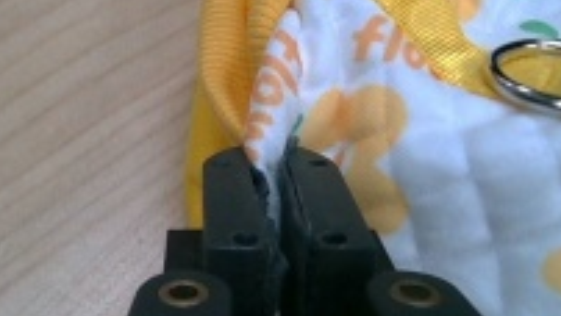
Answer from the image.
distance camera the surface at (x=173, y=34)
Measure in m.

approximately 0.162 meters

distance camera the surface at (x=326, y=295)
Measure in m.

approximately 0.076 meters

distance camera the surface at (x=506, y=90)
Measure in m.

approximately 0.094 meters

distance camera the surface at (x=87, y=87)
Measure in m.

approximately 0.148 meters

